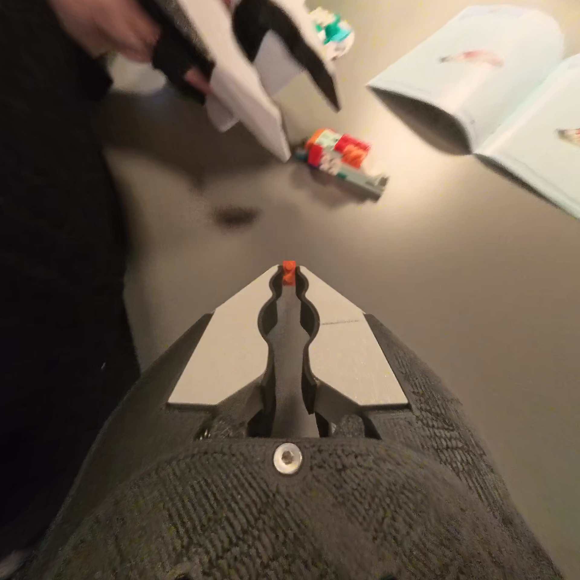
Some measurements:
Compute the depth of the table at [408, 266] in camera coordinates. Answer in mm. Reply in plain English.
The depth is 176 mm.
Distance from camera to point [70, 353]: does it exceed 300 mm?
No
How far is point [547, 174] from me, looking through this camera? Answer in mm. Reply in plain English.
I'd estimate 201 mm.
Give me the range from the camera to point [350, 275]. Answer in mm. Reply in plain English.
That's 174 mm.
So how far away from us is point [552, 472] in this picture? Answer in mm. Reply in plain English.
Point [552, 472] sits about 136 mm away.
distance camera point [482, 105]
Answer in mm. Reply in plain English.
Its depth is about 210 mm.
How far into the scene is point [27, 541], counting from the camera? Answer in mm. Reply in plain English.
About 157 mm from the camera.
